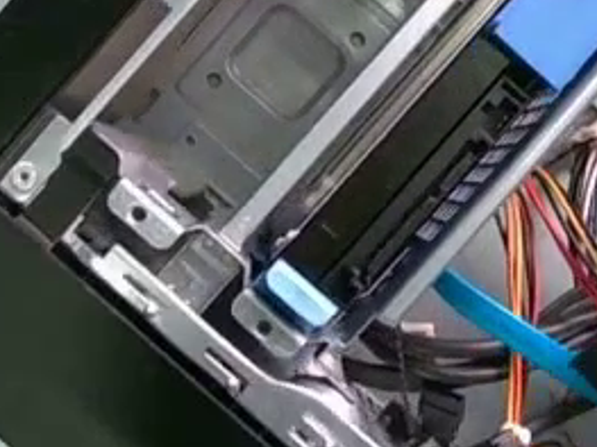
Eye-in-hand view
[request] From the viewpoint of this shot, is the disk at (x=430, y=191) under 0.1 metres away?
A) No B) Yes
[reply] A
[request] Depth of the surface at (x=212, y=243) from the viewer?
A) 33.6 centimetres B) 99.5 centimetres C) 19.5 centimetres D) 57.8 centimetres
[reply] C
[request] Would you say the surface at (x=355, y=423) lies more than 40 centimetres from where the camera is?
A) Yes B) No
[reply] B
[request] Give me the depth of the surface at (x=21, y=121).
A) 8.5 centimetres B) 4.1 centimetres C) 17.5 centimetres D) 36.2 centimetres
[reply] C
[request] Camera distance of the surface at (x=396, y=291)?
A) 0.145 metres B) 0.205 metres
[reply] B
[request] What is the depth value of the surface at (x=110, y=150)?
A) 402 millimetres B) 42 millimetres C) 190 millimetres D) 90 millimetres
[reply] C
